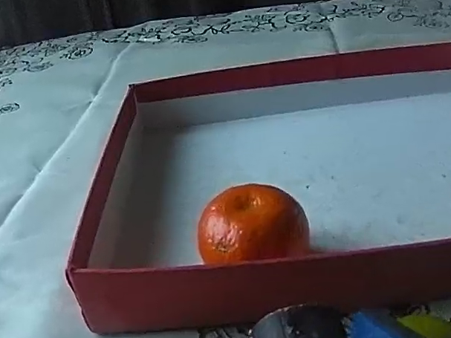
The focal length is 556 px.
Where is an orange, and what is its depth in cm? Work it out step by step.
Location: (252, 224)
Edges: (197, 228), (306, 216)
Apparent size = √((306 - 197)² + (228 - 216)²) = 110 px
Physical size ≈ 4.3 cm
Distance from the camera = focal length × physical size / apparent size = 556 × 4.3 / 110 = 21.7 cm
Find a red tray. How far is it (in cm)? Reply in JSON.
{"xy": [104, 191], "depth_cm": 26.6}
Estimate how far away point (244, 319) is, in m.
0.206
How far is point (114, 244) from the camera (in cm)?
25.9
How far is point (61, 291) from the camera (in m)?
0.245
